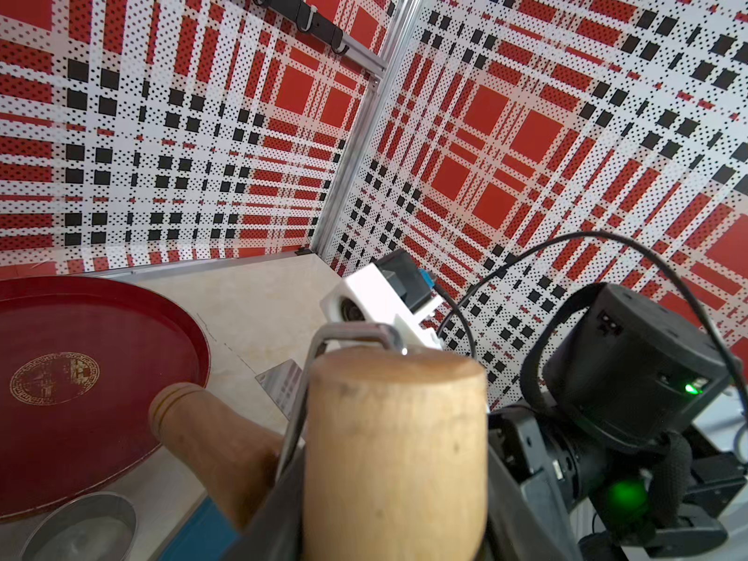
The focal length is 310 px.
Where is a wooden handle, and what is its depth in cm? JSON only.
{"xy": [396, 472], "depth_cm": 5.8}
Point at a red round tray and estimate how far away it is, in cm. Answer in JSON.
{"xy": [59, 353], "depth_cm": 38.0}
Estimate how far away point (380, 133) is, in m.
0.785
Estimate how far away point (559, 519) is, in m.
0.111
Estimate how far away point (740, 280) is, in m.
0.497
